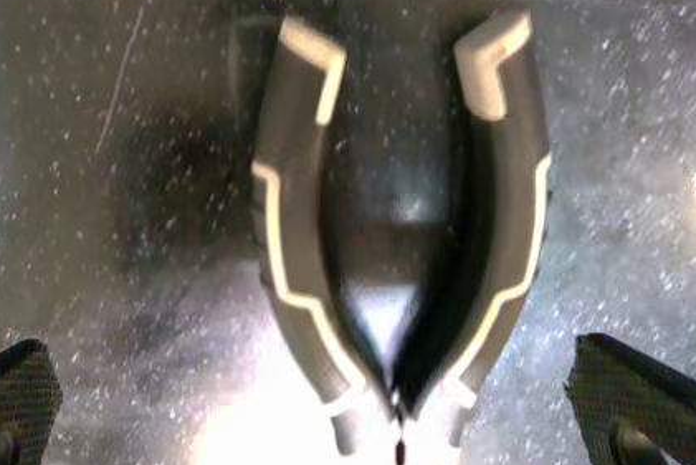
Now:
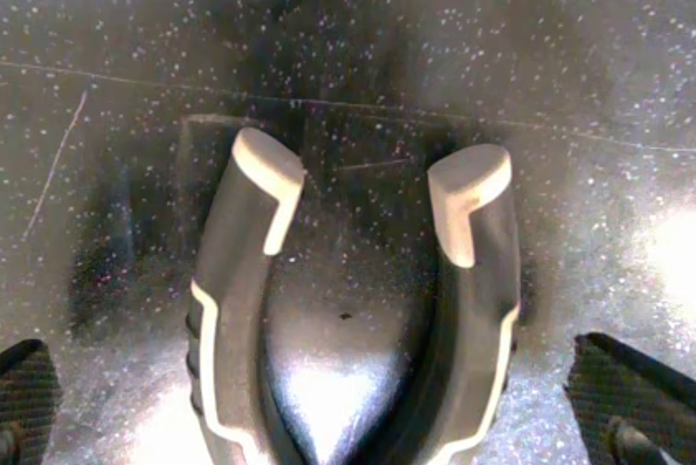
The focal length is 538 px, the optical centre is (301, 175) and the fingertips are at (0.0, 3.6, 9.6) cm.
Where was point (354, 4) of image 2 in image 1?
out of view
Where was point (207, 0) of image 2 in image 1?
out of view
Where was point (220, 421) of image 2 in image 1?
[290, 289]
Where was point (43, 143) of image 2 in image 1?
[108, 58]
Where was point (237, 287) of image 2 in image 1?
[296, 156]
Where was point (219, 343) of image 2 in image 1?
[283, 213]
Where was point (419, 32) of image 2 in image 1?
out of view
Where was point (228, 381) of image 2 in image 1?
[295, 248]
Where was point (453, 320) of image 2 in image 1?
[491, 176]
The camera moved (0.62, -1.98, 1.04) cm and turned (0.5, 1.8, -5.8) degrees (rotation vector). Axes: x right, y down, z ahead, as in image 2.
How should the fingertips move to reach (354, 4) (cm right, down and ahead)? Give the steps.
Match in image 1: out of view, so can't triangulate
Estimated depth: about 8.6 cm
Right of the camera = (x - centre x) * depth / focal length = (354 - 301) * 8.6 / 538 = 0.8 cm
Down from the camera = (y - centre y) * depth / focal length = (4 - 175) * 8.6 / 538 = -2.7 cm
From the fingertips = (right, down, depth) - fingertips = (0.8, -2.7, 8.6) - (0.0, 3.6, 9.6) = (0.8, -6.3, -1.0) cm
Would closing now pinch that exact spot? no
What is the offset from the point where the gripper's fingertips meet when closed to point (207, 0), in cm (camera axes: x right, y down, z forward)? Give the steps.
Match in image 1: out of view, so can't triangulate
Estimated depth: about 8.5 cm
Right of the camera = (x - centre x) * depth / focal length = (207 - 301) * 8.5 / 538 = -1.5 cm
Down from the camera = (y - centre y) * depth / focal length = (0 - 175) * 8.5 / 538 = -2.8 cm
From the fingertips = (right, down, depth) - fingertips = (-1.5, -2.8, 8.5) - (0.0, 3.6, 9.6) = (-1.5, -6.4, -1.1) cm
Would closing now pinch that exact spot? no
